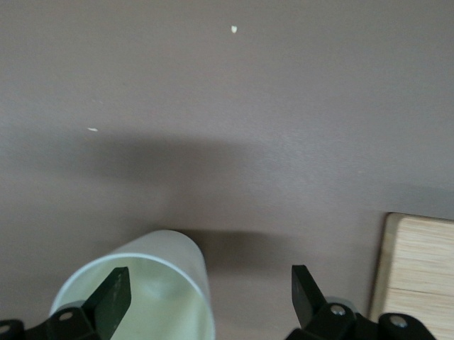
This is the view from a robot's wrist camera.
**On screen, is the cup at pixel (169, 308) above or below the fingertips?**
Below

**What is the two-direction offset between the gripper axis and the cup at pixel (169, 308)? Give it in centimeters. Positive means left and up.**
[+3.3, -4.7]

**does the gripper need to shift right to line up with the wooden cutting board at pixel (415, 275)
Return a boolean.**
True

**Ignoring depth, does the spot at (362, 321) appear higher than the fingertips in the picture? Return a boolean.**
False

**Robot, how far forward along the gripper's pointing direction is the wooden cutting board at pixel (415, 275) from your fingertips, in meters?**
0.026

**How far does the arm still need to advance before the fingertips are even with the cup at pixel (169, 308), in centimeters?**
3.5

